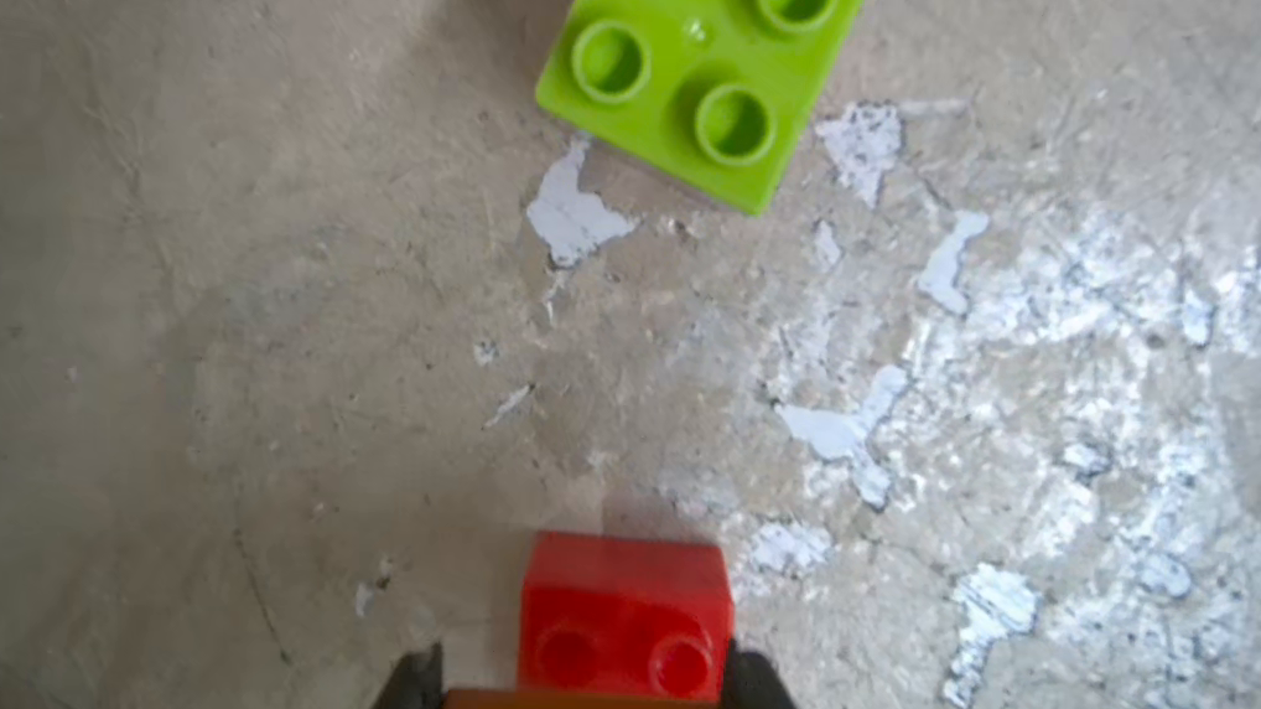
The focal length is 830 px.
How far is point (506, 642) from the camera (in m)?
0.143
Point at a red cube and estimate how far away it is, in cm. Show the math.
Position in the image: (626, 603)
Opposite edges: (520, 608), (733, 624)
Span in the image = sqrt((733 - 520)^2 + (624 - 608)^2) = 214 px
Actual span ≈ 3.1 cm
Distance = focal length * actual span / span in the image = 830 * 3.1 / 214 = 12.0 cm
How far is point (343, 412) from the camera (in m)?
0.144
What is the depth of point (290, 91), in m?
0.144
